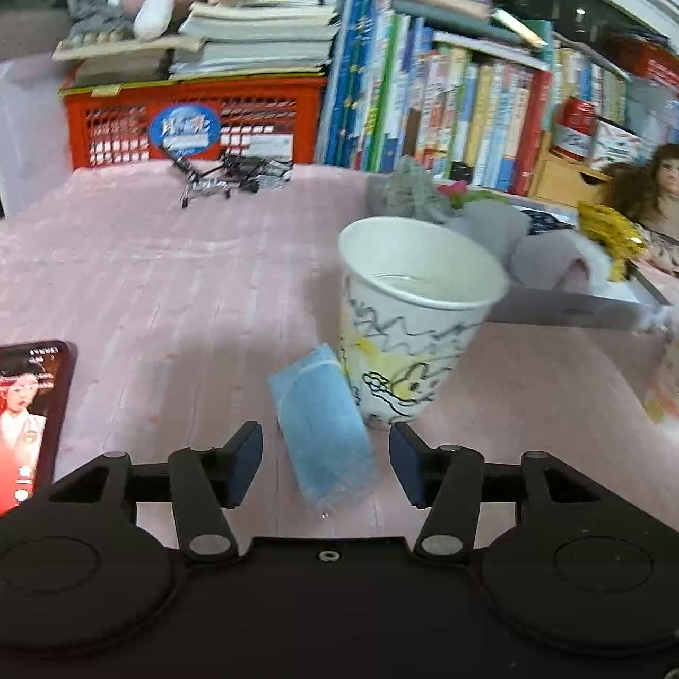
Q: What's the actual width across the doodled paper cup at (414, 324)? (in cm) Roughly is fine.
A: roughly 6 cm
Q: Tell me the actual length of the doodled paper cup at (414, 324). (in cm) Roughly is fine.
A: roughly 10 cm
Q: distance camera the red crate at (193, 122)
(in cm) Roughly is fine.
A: roughly 47 cm
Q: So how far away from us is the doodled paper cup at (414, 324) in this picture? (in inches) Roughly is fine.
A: roughly 6 in
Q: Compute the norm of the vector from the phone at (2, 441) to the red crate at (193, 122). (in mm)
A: roughly 478 mm
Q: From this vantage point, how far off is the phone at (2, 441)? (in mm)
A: roughly 148 mm
